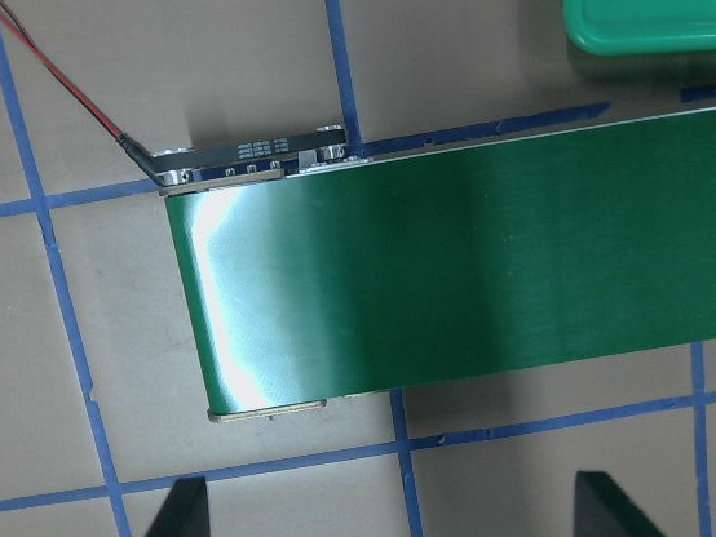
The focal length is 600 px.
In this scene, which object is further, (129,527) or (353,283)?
(129,527)

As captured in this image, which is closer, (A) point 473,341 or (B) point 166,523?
(B) point 166,523

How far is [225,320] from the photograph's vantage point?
388mm

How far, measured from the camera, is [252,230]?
378 millimetres

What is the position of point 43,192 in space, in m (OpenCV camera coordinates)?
(-0.233, -0.056, 0.438)

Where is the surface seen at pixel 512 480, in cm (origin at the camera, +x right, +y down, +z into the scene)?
(12.7, 17.5, 49.6)

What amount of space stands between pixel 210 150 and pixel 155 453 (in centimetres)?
25.9

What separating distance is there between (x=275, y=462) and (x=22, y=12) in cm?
38.6

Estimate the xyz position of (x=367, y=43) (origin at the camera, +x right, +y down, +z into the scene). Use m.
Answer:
(0.007, -0.160, 0.427)

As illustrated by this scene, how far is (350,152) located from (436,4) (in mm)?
118

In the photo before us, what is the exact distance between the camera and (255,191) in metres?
0.373

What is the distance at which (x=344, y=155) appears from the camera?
437 millimetres

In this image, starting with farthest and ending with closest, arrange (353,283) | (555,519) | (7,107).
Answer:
1. (555,519)
2. (7,107)
3. (353,283)

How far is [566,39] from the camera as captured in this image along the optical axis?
432 millimetres

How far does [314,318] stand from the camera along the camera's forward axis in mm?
390

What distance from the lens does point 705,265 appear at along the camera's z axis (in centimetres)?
39.2

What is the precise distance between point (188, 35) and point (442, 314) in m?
0.264

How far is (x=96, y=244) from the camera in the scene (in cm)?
44.7

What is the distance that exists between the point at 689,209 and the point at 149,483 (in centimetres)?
44.8

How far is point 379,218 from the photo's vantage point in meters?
0.379

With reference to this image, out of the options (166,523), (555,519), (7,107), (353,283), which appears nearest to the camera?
(166,523)

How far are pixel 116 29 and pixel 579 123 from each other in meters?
0.338

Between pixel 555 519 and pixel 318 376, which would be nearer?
pixel 318 376
